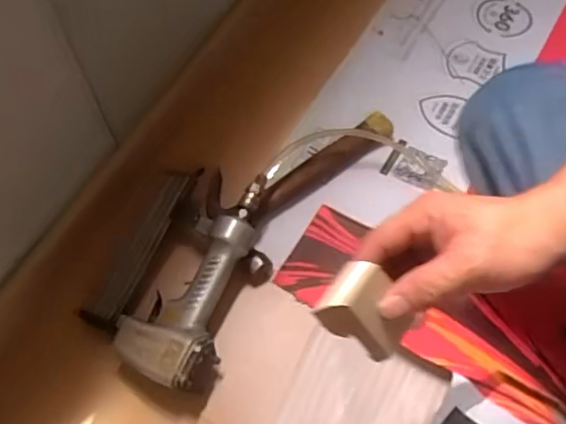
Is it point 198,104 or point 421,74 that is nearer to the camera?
point 198,104

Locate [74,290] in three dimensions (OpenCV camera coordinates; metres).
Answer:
(-0.247, 0.093, 0.717)

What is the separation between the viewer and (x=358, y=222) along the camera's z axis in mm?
787

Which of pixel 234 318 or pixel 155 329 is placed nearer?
pixel 155 329

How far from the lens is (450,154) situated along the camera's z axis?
0.836 m

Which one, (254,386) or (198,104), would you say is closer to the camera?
(254,386)

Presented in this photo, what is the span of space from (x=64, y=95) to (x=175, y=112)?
0.596 ft

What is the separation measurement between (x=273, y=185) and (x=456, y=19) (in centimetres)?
44.7

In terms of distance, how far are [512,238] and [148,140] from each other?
54.6cm

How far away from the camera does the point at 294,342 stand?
2.352 feet

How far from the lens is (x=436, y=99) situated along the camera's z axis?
0.879 metres

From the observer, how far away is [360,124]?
33.12 inches

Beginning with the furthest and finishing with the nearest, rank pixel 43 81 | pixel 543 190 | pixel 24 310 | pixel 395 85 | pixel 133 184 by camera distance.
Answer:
pixel 395 85 > pixel 133 184 > pixel 24 310 > pixel 43 81 > pixel 543 190

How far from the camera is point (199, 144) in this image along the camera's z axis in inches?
32.83

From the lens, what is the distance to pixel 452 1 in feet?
3.281

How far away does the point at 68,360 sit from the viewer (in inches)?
27.59

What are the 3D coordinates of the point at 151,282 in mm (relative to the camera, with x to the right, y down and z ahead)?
(-163, 87, 751)

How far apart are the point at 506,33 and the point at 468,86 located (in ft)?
0.456

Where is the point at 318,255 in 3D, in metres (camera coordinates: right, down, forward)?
(0.045, 0.056, 0.768)

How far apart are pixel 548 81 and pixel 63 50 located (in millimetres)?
462

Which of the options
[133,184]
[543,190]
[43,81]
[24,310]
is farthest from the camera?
[133,184]

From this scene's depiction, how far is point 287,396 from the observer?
68.9 cm

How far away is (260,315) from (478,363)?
26.1cm
